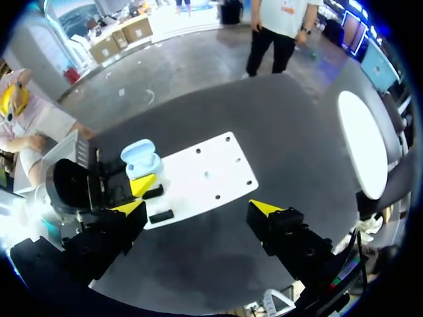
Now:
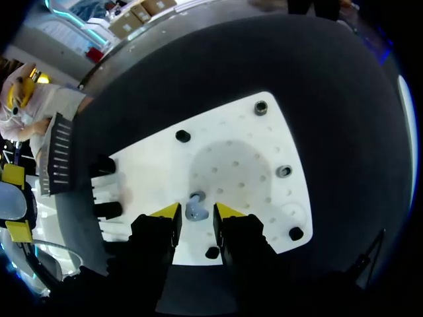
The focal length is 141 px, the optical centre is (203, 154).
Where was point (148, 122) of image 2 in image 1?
[176, 145]
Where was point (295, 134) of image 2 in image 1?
[242, 147]
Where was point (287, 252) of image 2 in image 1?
[250, 194]
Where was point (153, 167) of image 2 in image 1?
[184, 165]
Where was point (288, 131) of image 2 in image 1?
[239, 146]
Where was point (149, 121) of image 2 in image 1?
[177, 145]
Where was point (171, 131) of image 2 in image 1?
[191, 149]
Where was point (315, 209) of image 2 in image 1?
[256, 174]
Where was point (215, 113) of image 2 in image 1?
[210, 141]
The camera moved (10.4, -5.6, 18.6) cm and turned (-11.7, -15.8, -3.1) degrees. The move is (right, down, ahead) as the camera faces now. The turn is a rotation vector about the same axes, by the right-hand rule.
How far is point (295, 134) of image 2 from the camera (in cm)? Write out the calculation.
Match in image 1: (242, 147)
Lens distortion: too large to triangulate
Depth by eye ≈ 11.2 cm
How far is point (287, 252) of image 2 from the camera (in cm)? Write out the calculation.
Match in image 1: (250, 194)
Lens distortion: too large to triangulate
Depth by eye ≈ 9.4 cm
